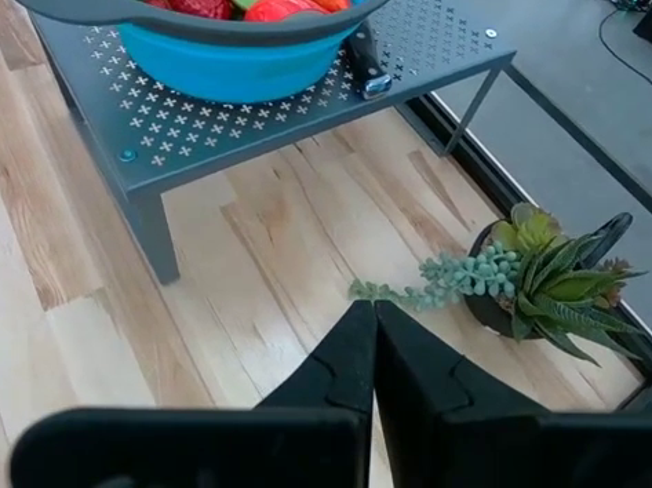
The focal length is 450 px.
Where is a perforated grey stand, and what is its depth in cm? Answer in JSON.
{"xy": [167, 137], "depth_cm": 26.3}
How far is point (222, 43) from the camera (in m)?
0.207
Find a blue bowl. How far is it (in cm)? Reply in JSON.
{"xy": [222, 73], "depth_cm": 23.8}
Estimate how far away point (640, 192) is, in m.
1.782
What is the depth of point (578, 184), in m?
1.754
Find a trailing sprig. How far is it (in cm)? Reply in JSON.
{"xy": [483, 275], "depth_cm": 32.8}
